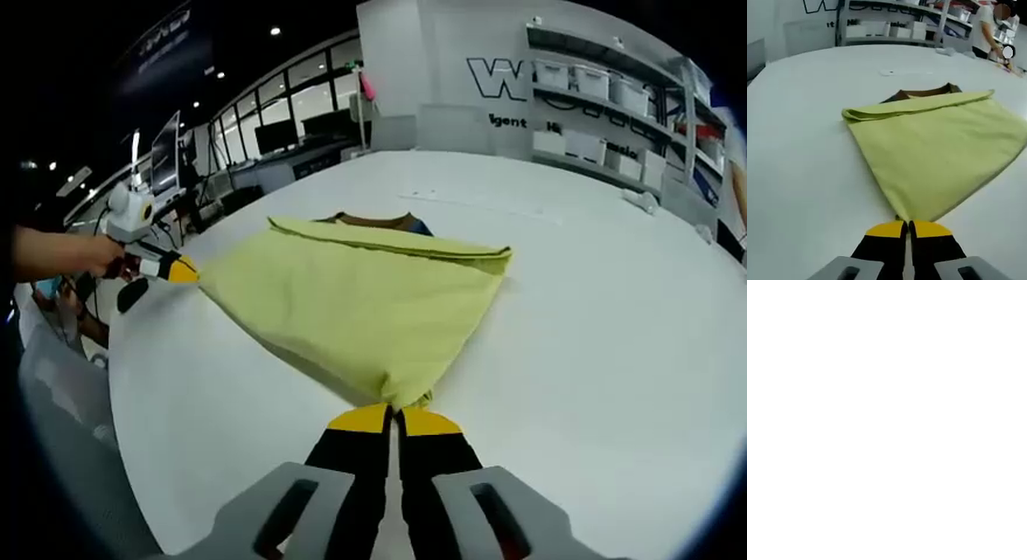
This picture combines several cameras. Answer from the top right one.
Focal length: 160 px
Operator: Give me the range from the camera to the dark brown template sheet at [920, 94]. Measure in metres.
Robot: 0.30 metres
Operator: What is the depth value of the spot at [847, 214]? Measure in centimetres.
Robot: 13 centimetres
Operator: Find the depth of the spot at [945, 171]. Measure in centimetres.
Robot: 16 centimetres
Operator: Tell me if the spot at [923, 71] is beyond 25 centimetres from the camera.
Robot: yes
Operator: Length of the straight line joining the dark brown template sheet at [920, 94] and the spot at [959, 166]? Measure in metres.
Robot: 0.18 metres
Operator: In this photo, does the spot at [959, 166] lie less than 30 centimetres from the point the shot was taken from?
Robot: yes
